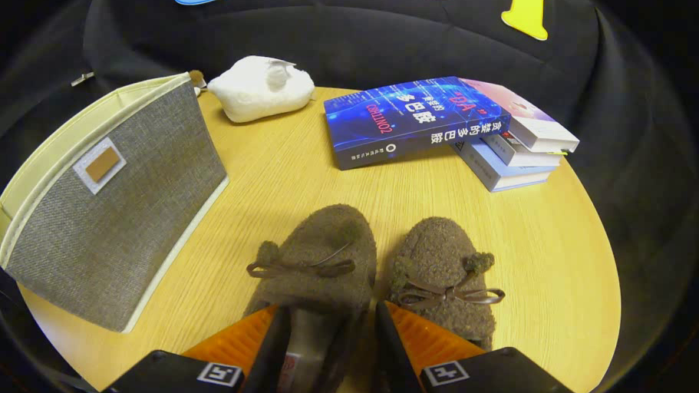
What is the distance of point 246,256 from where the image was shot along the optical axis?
0.24 metres

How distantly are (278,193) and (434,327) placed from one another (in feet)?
0.85

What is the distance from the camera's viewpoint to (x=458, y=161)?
38.1 centimetres

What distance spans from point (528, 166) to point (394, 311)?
0.36m

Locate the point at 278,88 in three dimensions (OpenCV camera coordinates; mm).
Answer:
(-116, -211, 378)

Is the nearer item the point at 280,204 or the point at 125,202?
the point at 125,202

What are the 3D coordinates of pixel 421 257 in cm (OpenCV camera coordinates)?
(5.4, 5.2, 17.8)

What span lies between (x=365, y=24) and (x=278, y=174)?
49.7 centimetres

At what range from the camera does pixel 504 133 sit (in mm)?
339

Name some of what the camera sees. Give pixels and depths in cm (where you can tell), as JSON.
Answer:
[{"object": "gray storage box", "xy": [110, 205]}, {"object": "white soft toy", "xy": [261, 88], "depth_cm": 36.7}, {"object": "round wooden table", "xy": [554, 259]}]

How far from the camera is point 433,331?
0.10 meters

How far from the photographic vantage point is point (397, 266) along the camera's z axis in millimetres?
181

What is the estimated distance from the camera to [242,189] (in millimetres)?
311

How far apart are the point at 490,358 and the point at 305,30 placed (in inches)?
28.57

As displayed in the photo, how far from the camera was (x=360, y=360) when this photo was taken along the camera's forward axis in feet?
0.53

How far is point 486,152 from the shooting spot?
346 millimetres

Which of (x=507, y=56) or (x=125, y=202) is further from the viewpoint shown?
(x=507, y=56)

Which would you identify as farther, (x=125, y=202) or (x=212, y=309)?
(x=212, y=309)
